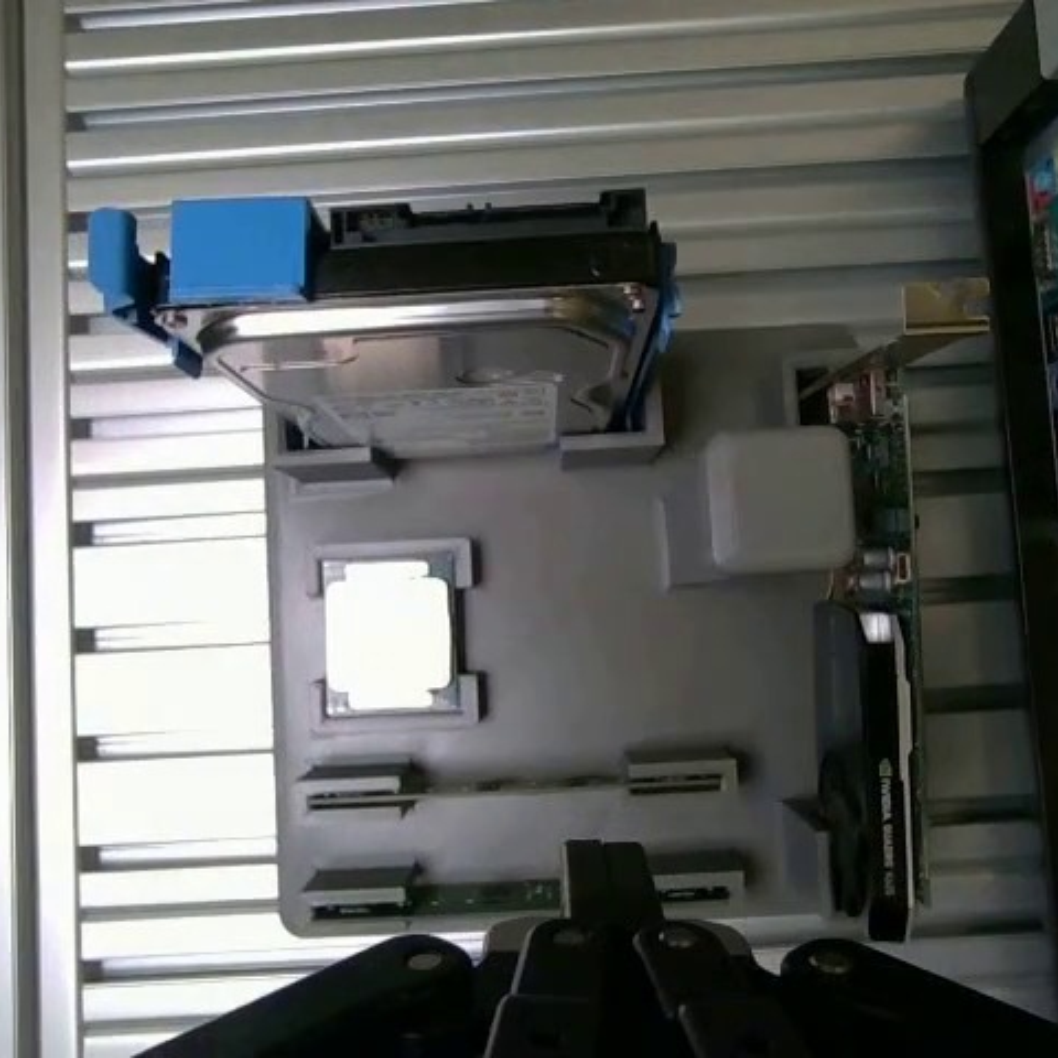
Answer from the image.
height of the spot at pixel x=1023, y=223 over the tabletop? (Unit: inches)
Approximately 0.8 inches.
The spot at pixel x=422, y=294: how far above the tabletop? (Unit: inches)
Approximately 6.2 inches.
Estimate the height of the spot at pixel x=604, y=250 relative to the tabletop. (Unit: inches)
Approximately 6.2 inches.
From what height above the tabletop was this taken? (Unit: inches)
Approximately 12.5 inches.
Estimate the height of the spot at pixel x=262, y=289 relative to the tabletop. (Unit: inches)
Approximately 6.4 inches.
